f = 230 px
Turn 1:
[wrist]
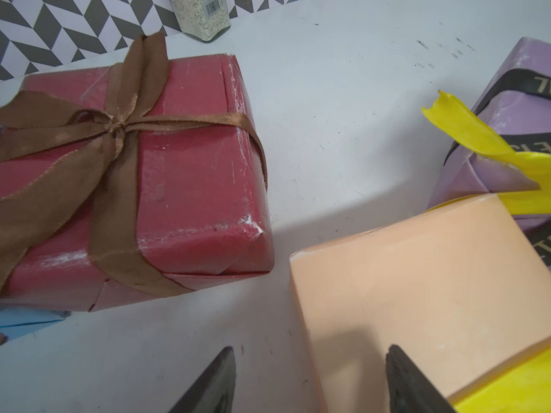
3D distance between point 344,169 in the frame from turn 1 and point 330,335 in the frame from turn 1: 14.9 cm
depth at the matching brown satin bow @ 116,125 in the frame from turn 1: 13.3 cm
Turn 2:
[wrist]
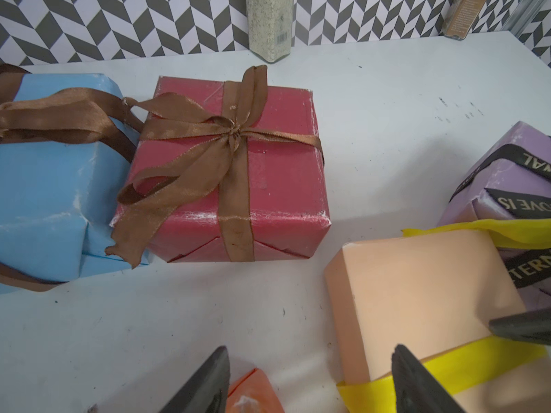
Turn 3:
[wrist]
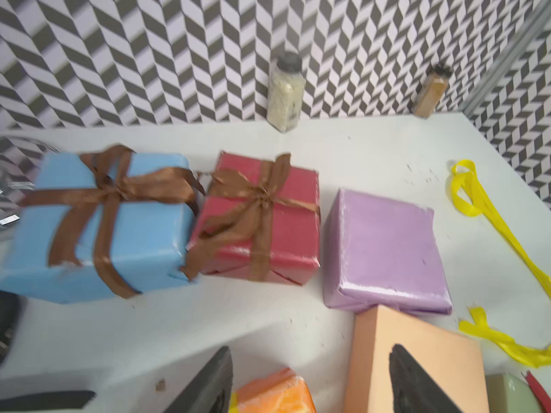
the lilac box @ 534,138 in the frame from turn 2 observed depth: 20.9 cm
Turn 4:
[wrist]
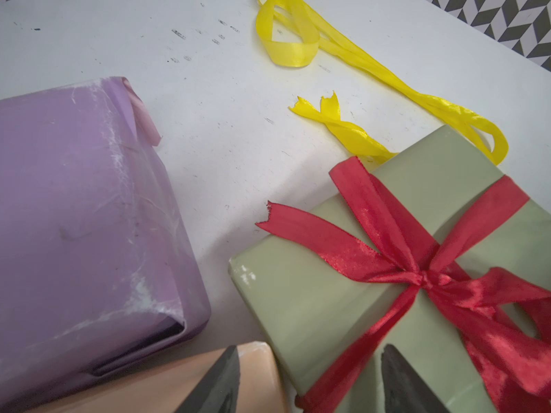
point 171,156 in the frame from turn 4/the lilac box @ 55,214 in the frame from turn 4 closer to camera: the lilac box @ 55,214 in the frame from turn 4
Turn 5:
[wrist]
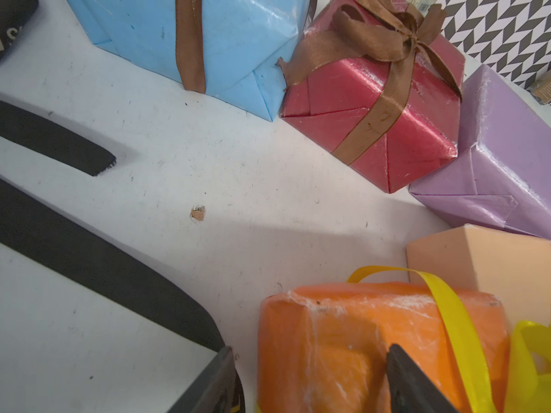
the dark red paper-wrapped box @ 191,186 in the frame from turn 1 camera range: 12.1 cm
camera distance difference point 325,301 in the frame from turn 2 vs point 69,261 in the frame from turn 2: 3.5 cm
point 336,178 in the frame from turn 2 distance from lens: 27.0 cm
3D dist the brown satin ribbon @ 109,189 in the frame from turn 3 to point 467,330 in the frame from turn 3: 48.3 cm
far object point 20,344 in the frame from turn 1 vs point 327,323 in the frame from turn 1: point 20,344 in the frame from turn 1
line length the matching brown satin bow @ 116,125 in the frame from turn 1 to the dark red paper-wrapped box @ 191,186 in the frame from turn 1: 5.4 cm
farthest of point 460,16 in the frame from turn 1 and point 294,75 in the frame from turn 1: point 460,16 in the frame from turn 1
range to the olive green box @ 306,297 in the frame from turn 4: 10.9 cm
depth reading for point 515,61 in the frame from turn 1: 15.6 cm
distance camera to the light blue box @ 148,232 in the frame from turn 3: 23.8 cm
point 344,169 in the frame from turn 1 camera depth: 21.3 cm
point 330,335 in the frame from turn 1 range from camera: 9.8 cm
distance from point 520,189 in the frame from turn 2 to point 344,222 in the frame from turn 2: 15.0 cm
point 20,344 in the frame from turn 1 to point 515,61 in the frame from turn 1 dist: 38.8 cm
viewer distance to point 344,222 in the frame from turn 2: 24.2 cm
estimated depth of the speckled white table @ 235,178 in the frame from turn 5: 18.8 cm
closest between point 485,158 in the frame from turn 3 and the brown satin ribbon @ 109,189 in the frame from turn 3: the brown satin ribbon @ 109,189 in the frame from turn 3
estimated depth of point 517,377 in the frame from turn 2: 12.3 cm
